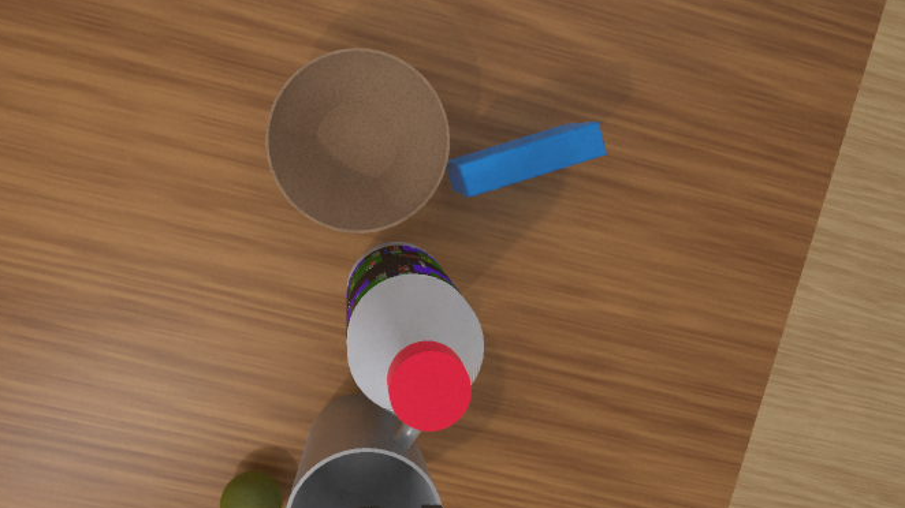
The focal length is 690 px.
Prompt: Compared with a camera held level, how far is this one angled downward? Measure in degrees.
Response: 77°.

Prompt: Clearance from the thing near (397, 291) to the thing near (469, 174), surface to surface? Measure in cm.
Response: 4 cm.

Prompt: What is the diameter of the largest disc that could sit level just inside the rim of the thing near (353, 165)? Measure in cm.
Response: 9 cm.

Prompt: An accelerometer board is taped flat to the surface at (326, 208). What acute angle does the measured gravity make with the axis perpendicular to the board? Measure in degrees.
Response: 62°.

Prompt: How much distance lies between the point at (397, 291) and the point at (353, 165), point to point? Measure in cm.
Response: 13 cm.

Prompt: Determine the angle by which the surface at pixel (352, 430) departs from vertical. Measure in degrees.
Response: 4°.

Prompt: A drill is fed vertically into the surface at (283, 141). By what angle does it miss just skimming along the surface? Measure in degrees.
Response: 28°.

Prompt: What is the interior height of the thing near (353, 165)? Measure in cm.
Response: 4 cm.

